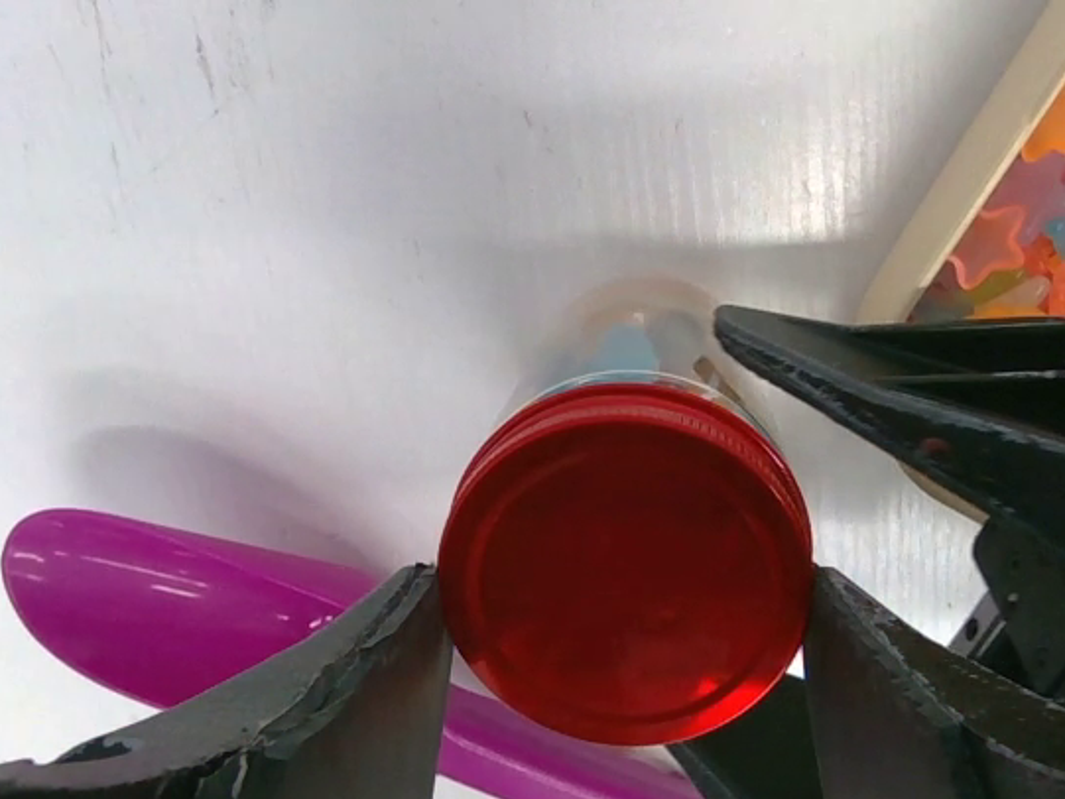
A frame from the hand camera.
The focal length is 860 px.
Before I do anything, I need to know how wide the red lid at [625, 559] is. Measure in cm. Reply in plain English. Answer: The true width of the red lid at [625, 559] is 6.0cm.
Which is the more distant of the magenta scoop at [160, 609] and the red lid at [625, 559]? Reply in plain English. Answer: Of the magenta scoop at [160, 609] and the red lid at [625, 559], the more remote from the camera is the magenta scoop.
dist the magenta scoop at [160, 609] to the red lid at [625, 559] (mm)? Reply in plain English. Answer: Measured in 3D, the distance from the magenta scoop at [160, 609] to the red lid at [625, 559] is 169mm.
